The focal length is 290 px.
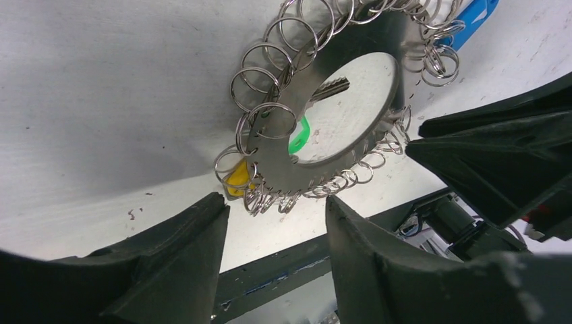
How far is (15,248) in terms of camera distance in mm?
128

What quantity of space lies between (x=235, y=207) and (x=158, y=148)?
80mm

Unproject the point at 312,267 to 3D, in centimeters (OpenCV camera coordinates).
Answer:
(3.8, 13.6, 39.0)

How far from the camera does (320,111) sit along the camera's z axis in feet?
0.577

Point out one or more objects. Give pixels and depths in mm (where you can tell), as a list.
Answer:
- yellow tag (237,183): 173 mm
- keyring (269,158)

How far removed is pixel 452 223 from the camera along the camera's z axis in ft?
1.571

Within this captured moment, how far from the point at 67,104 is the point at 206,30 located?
5.5cm

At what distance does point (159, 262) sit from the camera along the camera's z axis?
72mm

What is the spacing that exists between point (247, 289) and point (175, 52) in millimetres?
276

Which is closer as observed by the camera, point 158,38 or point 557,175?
point 158,38

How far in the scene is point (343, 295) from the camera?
0.324 feet

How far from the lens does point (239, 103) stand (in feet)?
0.453

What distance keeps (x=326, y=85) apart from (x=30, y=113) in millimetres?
128

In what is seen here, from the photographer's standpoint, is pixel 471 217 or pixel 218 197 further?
pixel 471 217

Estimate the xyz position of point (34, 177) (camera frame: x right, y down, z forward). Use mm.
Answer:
(-96, 5, 111)

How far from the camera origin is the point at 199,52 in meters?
0.112

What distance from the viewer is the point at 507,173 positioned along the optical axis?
0.559ft

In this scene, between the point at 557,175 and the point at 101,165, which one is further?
the point at 557,175
